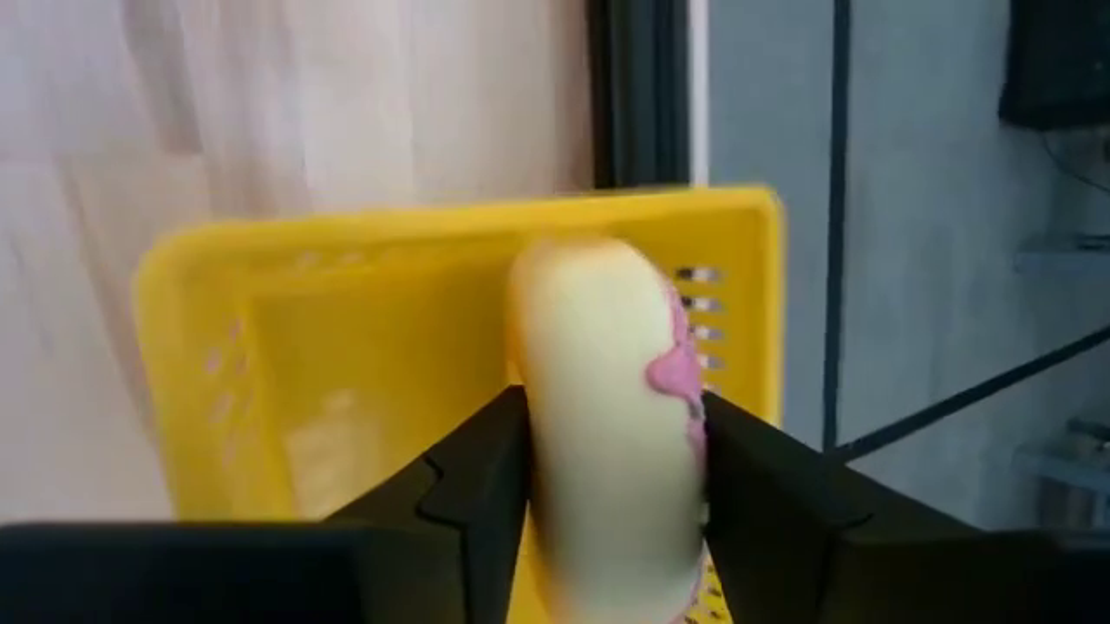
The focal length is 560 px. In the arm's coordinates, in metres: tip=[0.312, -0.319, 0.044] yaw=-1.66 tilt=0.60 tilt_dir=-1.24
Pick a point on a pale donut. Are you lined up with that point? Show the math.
Pale donut: at (592, 311)
Spot straight below the gripper: (495, 364)
Error right in the image: about -0.015 m (as if seen from straight overhead; perspective puts the point's pixel right of the landing spot)
Error up in the image: about 0.022 m
Image right, in the arm's axes = (cos(yaw), sin(yaw)) = (cos(-1.66), sin(-1.66)) = (-0.089, -0.996)
Image up, in the arm's axes = (-sin(yaw), cos(yaw)) = (0.996, -0.089)
Move = error right * image right + error up * image up = -0.015 * (-0.089, -0.996) + 0.022 * (0.996, -0.089) = (0.023, 0.013) m
Goal = tip + move = (0.312, -0.319) + (0.023, 0.013) = (0.335, -0.306) m
Length of the move = sqrt(0.023^2 + 0.013^2) = 0.026 m
Lined up (within 0.02 m)? 0.026 >= 0.02, so no
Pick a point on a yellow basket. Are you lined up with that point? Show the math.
Yellow basket: at (321, 328)
Spot straight below the gripper: (495, 364)
Error right in the image: about -0.043 m
Error up in the image: about 0.013 m
Image right, in the arm's axes = (cos(yaw), sin(yaw)) = (cos(-1.66), sin(-1.66)) = (-0.089, -0.996)
Image up, in the arm's axes = (-sin(yaw), cos(yaw)) = (0.996, -0.089)
Move = error right * image right + error up * image up = -0.043 * (-0.089, -0.996) + 0.013 * (0.996, -0.089) = (0.017, 0.042) m
Goal = tip + move = (0.312, -0.319) + (0.017, 0.042) = (0.329, -0.277) m
Length of the move = sqrt(0.017^2 + 0.042^2) = 0.045 m
Lined up (within 0.02 m)? 0.045 >= 0.02, so no
